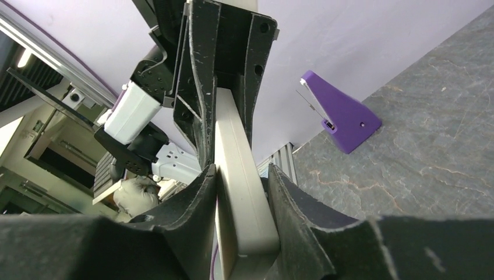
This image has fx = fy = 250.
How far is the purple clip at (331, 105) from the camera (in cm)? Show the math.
Physical size ≈ 20.4 cm
Opposite edges: (302, 76), (365, 139)
Apparent size = √((365 − 302)² + (139 − 76)²) = 89 px
Distance = focal length × physical size ÷ apparent size = 250 × 20.4 ÷ 89 = 57.3 cm
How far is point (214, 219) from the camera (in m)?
0.134
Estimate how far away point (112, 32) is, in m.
0.671
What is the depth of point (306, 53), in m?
0.677
